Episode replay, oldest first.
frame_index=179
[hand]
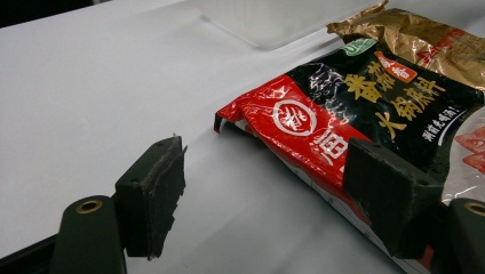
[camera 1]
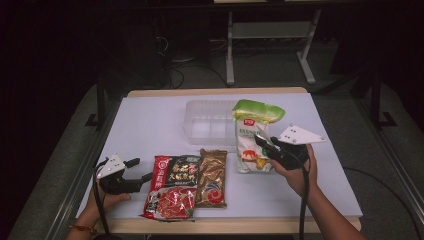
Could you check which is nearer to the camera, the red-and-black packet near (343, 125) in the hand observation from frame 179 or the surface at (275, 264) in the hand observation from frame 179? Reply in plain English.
The red-and-black packet near (343, 125) in the hand observation from frame 179 and the surface at (275, 264) in the hand observation from frame 179 differ in depth, and the closer of them is the surface at (275, 264) in the hand observation from frame 179.
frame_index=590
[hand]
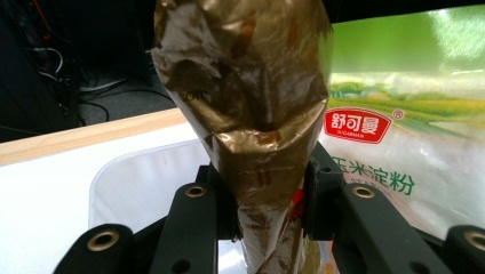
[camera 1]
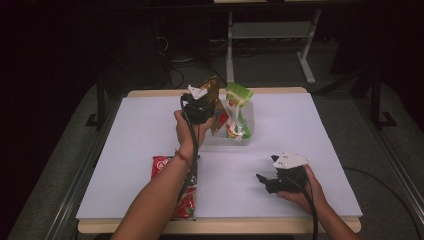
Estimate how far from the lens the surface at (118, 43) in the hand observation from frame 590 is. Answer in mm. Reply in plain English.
The surface at (118, 43) in the hand observation from frame 590 sits 1255 millimetres from the camera.
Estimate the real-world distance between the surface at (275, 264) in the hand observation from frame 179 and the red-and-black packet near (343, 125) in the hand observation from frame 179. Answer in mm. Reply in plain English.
The distance of the surface at (275, 264) in the hand observation from frame 179 from the red-and-black packet near (343, 125) in the hand observation from frame 179 is about 81 millimetres.
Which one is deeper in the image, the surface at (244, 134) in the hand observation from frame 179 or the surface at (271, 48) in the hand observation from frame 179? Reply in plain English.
For the surface at (271, 48) in the hand observation from frame 179 versus the surface at (244, 134) in the hand observation from frame 179, the deeper object is the surface at (271, 48) in the hand observation from frame 179.
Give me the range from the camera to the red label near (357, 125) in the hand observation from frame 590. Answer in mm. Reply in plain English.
By my estimate, the red label near (357, 125) in the hand observation from frame 590 is 144 millimetres from the camera.
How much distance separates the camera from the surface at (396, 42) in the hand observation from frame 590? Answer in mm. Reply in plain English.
The surface at (396, 42) in the hand observation from frame 590 appears at a camera distance of 133 millimetres.
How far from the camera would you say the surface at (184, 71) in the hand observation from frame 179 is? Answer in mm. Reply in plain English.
By my estimate, the surface at (184, 71) in the hand observation from frame 179 is 223 millimetres from the camera.
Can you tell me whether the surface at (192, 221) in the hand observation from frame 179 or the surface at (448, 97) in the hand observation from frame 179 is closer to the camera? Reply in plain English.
The surface at (192, 221) in the hand observation from frame 179 and the surface at (448, 97) in the hand observation from frame 179 differ in depth, and the closer of them is the surface at (192, 221) in the hand observation from frame 179.
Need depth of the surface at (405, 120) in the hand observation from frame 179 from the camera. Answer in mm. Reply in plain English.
The camera sees the surface at (405, 120) in the hand observation from frame 179 at a depth of 143 millimetres.
